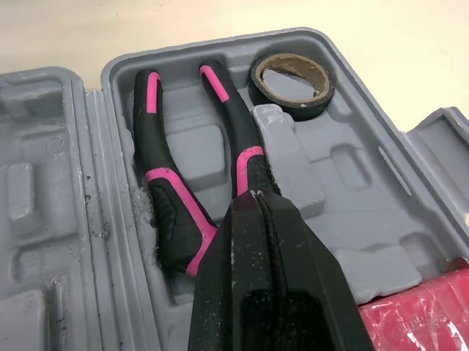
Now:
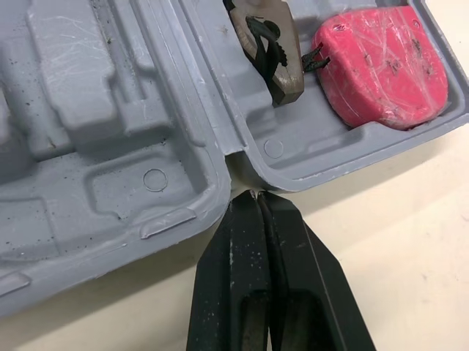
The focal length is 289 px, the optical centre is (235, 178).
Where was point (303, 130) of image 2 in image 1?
out of view
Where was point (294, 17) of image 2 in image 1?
hidden
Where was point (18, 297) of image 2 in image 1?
out of view
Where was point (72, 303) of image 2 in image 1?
out of view
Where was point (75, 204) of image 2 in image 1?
out of view
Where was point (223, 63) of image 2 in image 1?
out of view
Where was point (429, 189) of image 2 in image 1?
out of view
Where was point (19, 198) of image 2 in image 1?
out of view
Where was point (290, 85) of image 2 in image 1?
out of view
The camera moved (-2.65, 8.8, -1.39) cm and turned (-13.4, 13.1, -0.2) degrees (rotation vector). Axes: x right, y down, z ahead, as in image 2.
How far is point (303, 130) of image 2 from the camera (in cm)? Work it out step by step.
In image 1: out of view, so can't triangulate
Estimated depth ≈ 11.6 cm
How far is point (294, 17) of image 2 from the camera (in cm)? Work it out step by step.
In image 1: hidden, so can't triangulate
Estimated depth ≈ 11.9 cm
